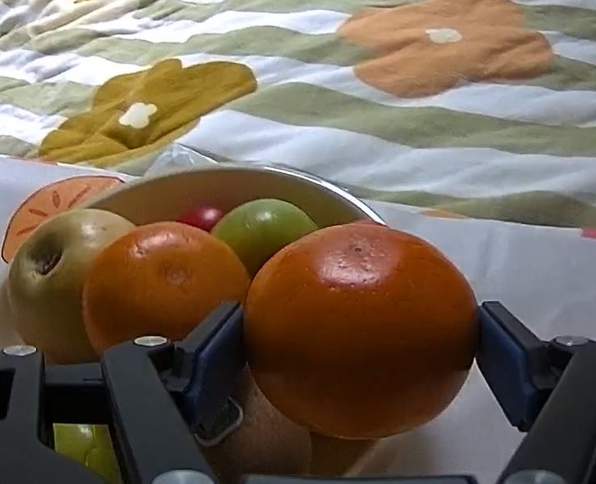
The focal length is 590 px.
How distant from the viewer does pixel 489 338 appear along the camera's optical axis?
119 millimetres

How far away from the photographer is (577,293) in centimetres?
24.1

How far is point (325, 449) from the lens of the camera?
0.677 feet

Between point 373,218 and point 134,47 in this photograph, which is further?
point 134,47

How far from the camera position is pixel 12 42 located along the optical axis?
3.301ft

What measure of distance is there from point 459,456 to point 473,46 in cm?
62.3

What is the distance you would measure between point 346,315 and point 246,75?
2.188 ft

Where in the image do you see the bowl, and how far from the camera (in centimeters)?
(188, 191), 29.1 centimeters

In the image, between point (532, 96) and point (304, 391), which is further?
point (532, 96)

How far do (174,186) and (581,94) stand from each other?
0.518 meters

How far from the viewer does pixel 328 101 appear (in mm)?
674

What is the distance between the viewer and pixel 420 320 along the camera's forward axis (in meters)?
0.120

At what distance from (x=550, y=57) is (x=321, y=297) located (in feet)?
2.213

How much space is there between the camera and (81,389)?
3.57 inches

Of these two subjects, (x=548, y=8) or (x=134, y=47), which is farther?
(x=134, y=47)

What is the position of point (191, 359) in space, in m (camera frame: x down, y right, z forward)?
(0.021, -0.019, 0.104)

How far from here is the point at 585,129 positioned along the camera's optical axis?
57.0 centimetres

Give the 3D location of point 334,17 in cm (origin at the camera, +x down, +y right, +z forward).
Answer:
(-31.9, 5.0, 81.3)
